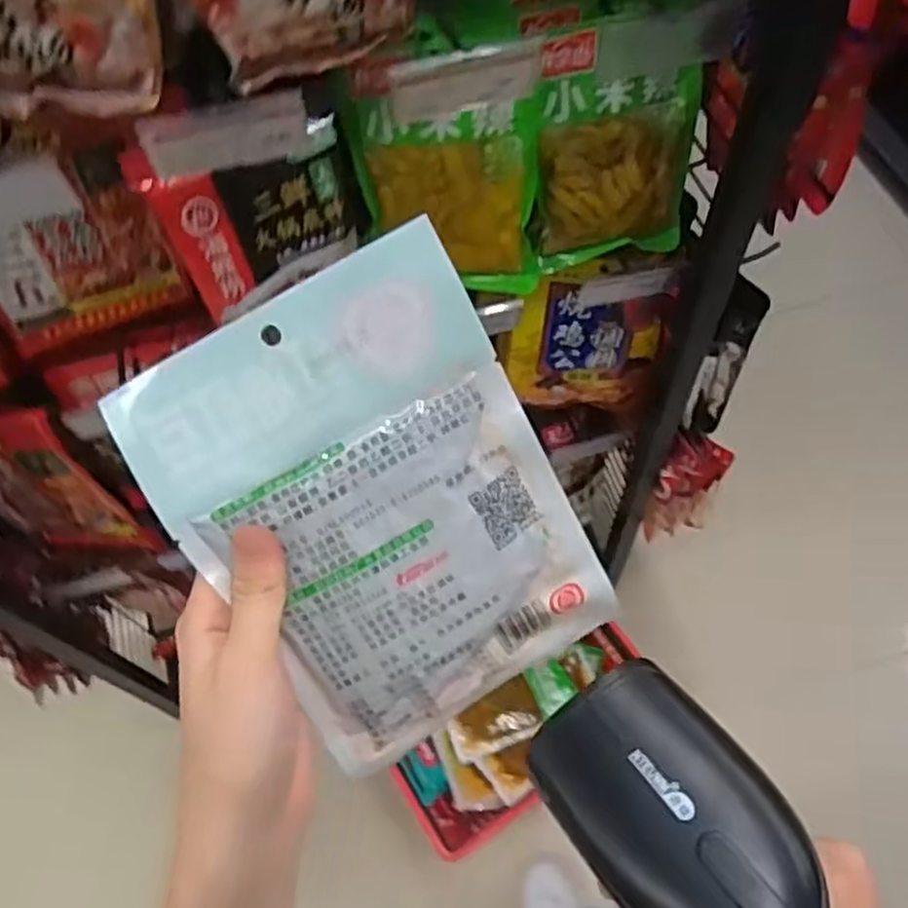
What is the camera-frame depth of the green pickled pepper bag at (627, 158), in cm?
65.6
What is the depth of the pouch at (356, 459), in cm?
30.5
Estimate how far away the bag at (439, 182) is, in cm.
63.8
